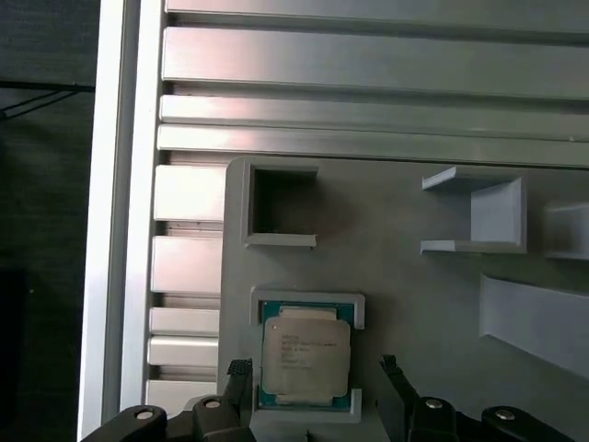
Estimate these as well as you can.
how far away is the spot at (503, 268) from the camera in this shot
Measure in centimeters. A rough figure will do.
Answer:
I'd say 20 centimeters.
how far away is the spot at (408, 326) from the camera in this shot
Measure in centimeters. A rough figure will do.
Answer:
I'd say 20 centimeters.
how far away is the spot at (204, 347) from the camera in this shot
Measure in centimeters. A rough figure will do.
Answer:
I'd say 20 centimeters.
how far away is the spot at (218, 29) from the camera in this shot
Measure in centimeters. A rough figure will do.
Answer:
I'd say 21 centimeters.
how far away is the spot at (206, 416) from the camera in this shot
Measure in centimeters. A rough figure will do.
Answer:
I'd say 10 centimeters.
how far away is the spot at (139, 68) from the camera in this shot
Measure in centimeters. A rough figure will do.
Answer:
I'd say 21 centimeters.
